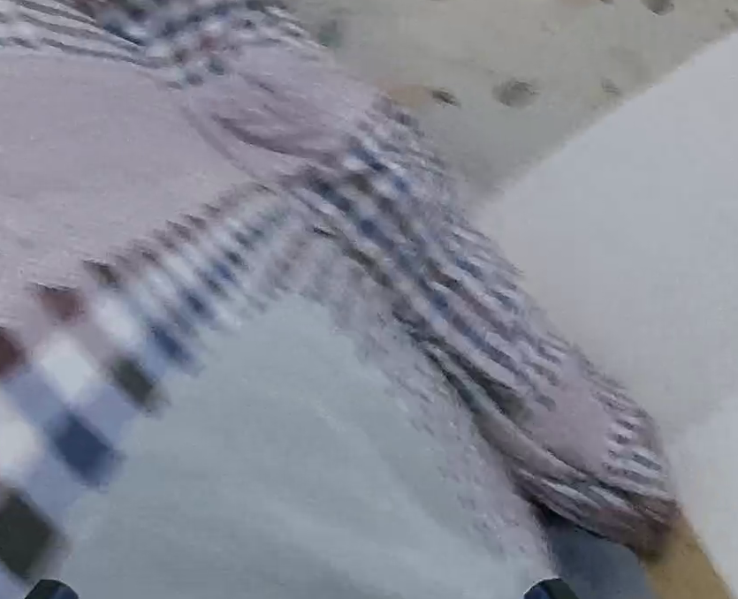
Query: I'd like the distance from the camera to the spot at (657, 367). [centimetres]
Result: 158.3 centimetres
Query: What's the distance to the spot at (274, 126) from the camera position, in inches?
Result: 32.3 inches
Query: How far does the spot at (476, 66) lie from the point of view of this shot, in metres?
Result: 1.328 metres
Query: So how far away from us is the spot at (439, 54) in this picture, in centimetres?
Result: 131.8 centimetres
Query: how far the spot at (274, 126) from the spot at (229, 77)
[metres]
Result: 0.109 metres
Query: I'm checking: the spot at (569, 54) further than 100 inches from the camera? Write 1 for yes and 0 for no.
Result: 0
